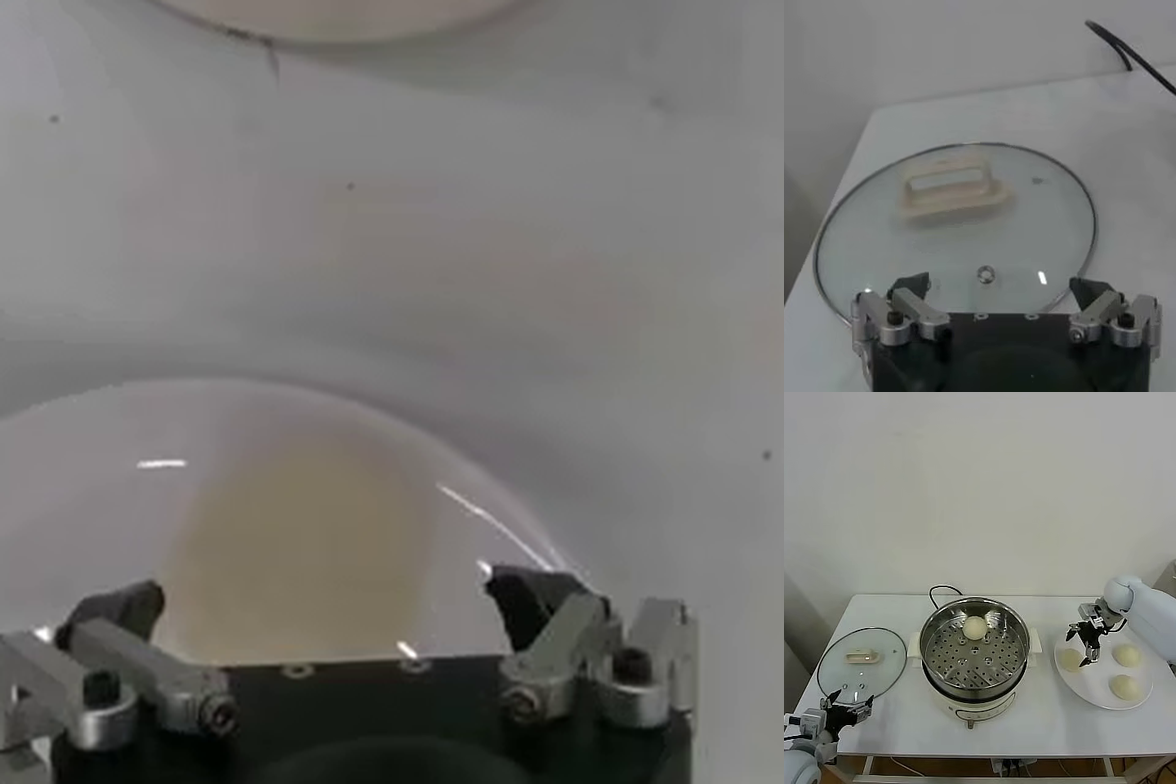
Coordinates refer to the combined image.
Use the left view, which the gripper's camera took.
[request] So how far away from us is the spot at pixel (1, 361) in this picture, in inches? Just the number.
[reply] 10.4
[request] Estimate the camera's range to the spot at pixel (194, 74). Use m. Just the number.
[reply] 0.297
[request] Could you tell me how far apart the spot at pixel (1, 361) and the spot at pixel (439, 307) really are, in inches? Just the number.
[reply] 6.3
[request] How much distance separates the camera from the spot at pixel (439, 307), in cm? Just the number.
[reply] 31.0
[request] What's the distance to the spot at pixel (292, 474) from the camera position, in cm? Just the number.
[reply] 27.0
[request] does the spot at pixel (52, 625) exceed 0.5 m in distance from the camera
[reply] No.
